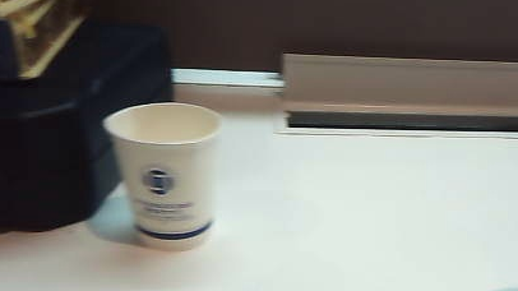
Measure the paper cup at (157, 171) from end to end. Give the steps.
True size ≈ 9.8 cm
Endpoints: (152, 245), (163, 104)
Size in pixels = √((163 − 152)² + (245 − 104)²) = 141 px
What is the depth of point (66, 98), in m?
0.394
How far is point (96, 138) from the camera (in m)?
0.417
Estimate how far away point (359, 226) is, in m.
0.450
